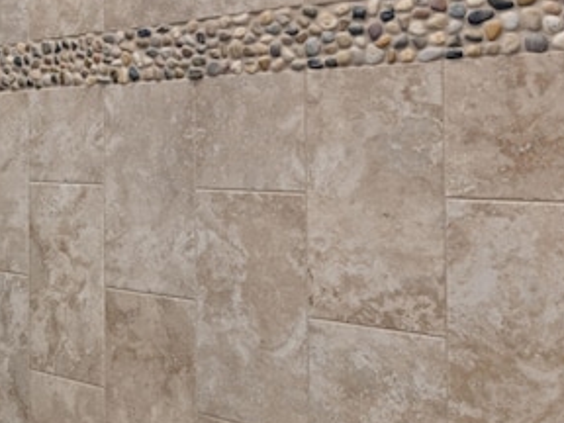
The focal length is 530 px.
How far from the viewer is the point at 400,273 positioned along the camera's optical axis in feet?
4.11

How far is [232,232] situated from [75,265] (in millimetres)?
525

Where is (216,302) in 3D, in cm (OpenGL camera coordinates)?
(-18, -23, -140)

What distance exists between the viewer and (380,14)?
1196 millimetres

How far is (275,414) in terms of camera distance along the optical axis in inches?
54.1

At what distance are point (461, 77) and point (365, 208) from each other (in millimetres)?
340

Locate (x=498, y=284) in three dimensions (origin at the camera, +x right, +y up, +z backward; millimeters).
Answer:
(415, -137, -1196)

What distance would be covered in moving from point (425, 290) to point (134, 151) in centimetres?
80

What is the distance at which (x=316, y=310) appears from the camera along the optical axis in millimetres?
1319

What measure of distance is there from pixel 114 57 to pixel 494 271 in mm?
1066

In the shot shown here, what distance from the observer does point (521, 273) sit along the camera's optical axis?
1.18 m

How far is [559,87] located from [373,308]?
1.91ft

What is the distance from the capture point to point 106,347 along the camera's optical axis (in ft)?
4.99

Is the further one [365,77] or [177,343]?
[177,343]

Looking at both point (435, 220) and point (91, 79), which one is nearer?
point (435, 220)

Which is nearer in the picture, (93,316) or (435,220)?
(435,220)

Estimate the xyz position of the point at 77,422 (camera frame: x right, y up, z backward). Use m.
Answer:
(-0.62, -0.62, -1.58)

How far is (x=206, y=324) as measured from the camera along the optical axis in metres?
1.41

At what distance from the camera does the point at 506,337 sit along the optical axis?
47.4 inches

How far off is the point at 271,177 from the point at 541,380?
666mm

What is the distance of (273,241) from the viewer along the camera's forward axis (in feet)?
4.37
